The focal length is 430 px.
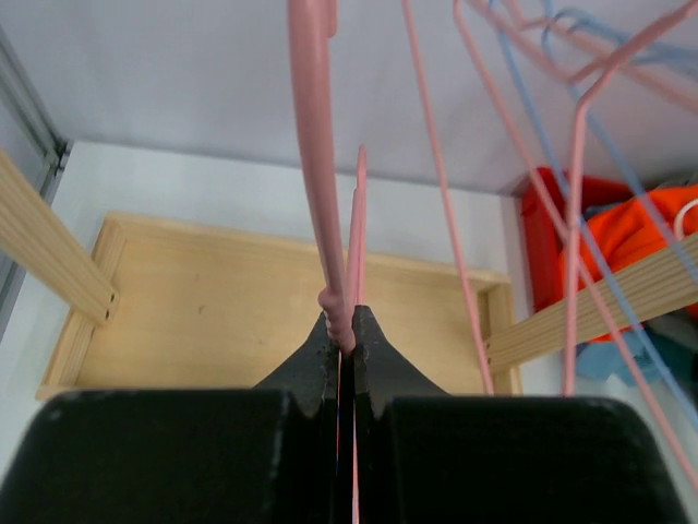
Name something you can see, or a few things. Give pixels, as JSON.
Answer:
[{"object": "pink hanger", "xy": [316, 164]}]

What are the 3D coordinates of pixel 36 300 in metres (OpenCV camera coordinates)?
(-0.397, 0.044, 0.536)

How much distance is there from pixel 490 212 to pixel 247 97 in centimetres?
45.0

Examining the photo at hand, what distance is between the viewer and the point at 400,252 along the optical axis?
0.684 meters

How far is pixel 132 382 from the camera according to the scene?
20.14 inches

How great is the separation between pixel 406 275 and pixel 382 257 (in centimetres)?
5.0

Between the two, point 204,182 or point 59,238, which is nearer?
point 59,238

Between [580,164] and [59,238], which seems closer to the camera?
[59,238]

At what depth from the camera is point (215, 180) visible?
0.668 metres

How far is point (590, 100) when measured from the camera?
0.595 meters

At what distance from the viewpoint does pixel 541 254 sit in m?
0.692

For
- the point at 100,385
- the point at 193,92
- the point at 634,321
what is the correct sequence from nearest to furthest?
the point at 634,321 → the point at 100,385 → the point at 193,92

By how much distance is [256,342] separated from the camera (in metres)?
0.566

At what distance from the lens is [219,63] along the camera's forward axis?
540 mm

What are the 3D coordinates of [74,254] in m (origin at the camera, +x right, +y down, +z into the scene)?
(-0.270, -0.010, 0.415)

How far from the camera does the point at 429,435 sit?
3.2 cm

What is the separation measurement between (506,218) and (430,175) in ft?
0.527

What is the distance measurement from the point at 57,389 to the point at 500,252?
0.650 m
